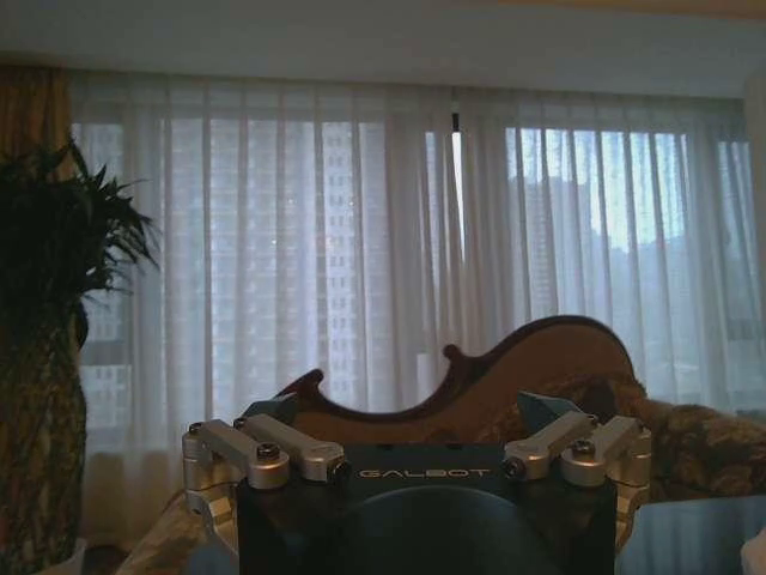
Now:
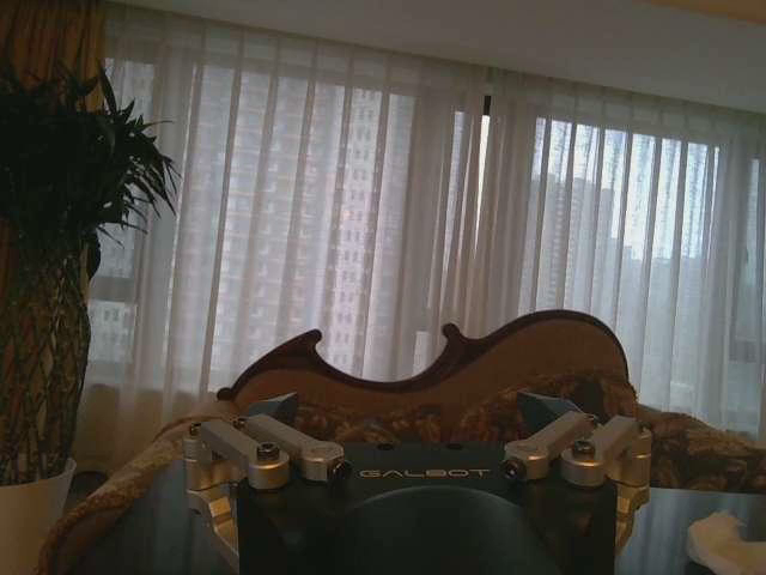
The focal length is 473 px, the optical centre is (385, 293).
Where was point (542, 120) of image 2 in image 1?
[511, 130]
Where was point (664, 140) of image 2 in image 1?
[632, 135]
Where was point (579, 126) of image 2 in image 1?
[548, 131]
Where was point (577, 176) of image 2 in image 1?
[553, 180]
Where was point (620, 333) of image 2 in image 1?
[618, 329]
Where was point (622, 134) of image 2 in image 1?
[591, 134]
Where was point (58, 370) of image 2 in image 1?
[56, 448]
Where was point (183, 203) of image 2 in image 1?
[166, 252]
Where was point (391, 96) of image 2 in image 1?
[360, 124]
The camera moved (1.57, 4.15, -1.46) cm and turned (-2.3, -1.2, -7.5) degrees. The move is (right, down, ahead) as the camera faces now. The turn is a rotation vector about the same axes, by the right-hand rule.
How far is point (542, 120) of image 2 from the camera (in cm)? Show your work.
Match in image 1: (511, 130)
Lens distortion: small
Without the rotation = (511, 130) rotated by (2.3, 1.2, 7.5) degrees = (545, 126)
Disparity in y = 126 - 120 = 6 px, too small to triangulate
Depth ≈ 266.1 cm
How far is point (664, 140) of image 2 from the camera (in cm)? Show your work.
Match in image 1: (632, 135)
Lens distortion: small
Without the rotation = (632, 135) rotated by (2.3, 1.2, 7.5) degrees = (668, 147)
Disparity in y = 147 - 140 = 7 px, too small to triangulate
Depth ≈ 274.2 cm
